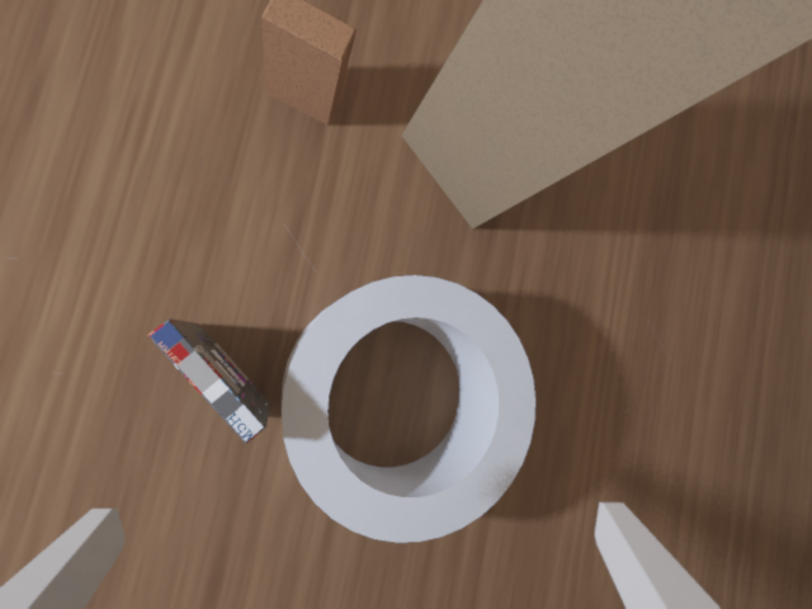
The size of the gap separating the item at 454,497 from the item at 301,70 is 3in.
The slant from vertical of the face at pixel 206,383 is 89°.
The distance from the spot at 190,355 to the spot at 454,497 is 5in.
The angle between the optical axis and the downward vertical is 15°.
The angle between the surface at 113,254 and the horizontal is 0°.
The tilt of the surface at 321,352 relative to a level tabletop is 0°.
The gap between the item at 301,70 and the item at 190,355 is 5in.
